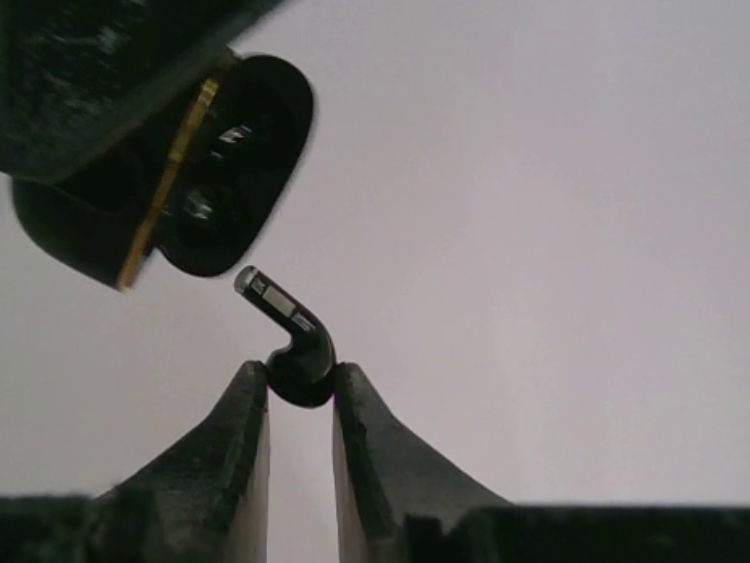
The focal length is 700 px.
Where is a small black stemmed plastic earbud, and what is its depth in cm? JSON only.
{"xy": [299, 366], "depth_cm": 13.9}
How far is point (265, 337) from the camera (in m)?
0.725
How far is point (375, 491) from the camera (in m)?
0.080
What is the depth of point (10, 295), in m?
0.698
